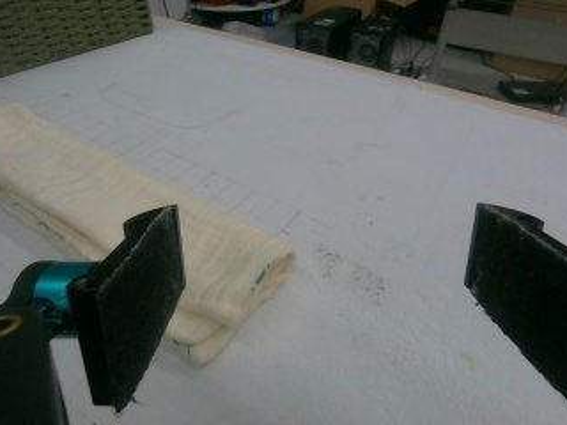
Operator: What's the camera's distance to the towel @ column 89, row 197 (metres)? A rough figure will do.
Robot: About 0.25 m.
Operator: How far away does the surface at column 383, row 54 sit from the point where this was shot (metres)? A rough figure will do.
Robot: About 1.75 m.
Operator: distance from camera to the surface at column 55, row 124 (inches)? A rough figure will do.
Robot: About 14 in.
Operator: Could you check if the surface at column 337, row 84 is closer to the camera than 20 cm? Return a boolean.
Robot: False
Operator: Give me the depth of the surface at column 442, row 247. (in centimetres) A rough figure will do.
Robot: About 25 cm.
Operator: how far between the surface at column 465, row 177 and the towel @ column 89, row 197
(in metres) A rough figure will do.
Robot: About 0.28 m.
